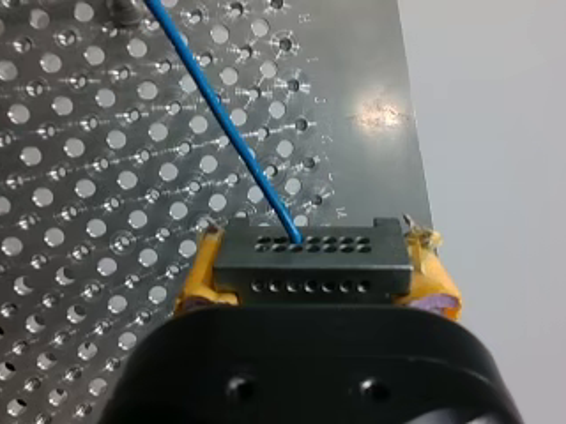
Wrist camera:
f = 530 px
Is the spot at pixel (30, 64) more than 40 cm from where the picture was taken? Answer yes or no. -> No
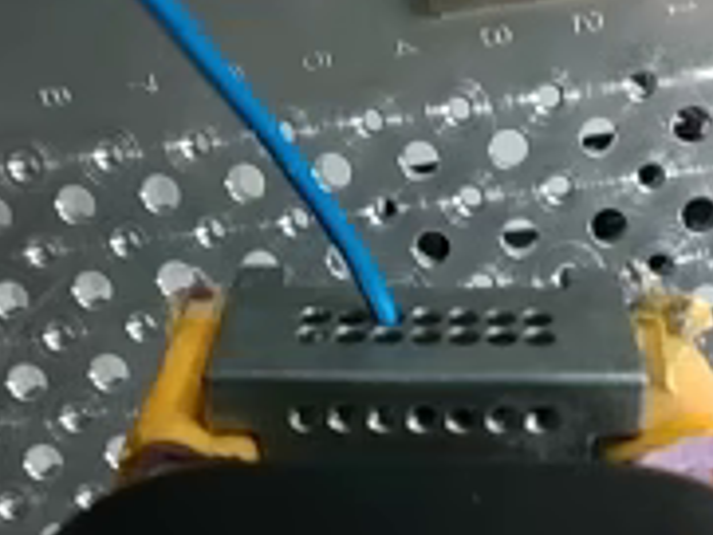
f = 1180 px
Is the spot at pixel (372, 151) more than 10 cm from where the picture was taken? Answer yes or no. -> Yes
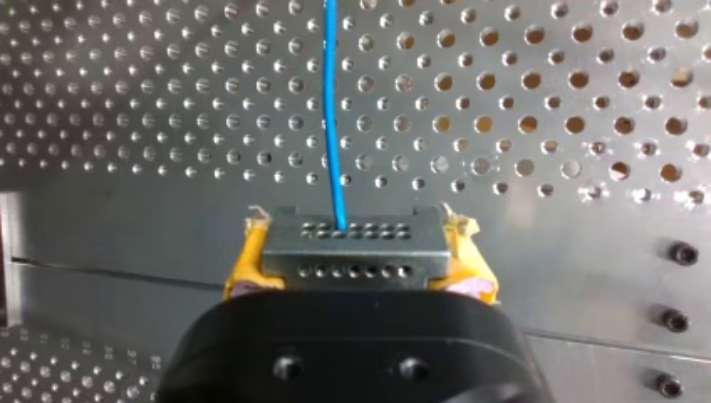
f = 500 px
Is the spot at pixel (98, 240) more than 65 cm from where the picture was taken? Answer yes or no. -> No
